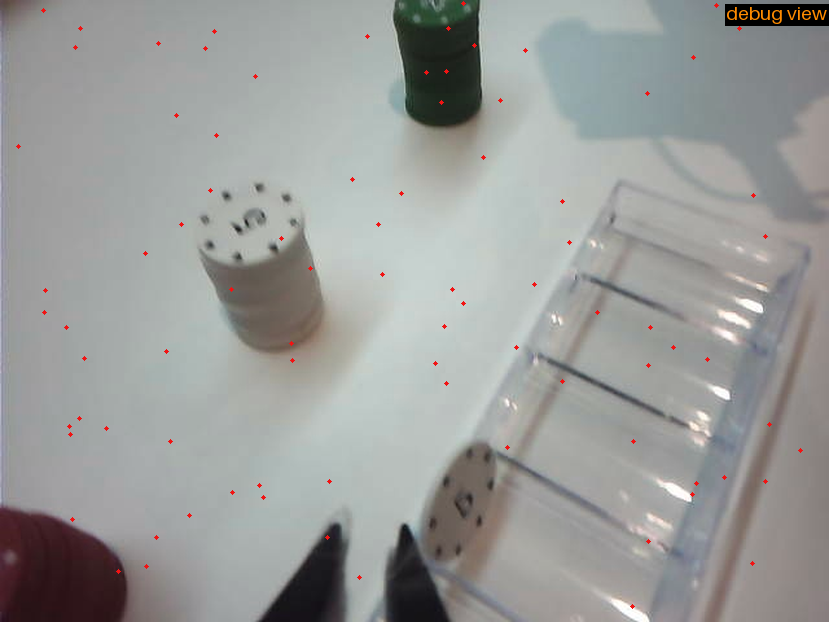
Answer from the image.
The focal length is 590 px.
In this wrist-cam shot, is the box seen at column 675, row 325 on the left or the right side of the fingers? Right.
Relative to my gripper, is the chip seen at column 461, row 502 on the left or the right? Right.
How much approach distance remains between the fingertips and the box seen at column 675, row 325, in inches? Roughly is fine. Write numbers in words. Five inches.
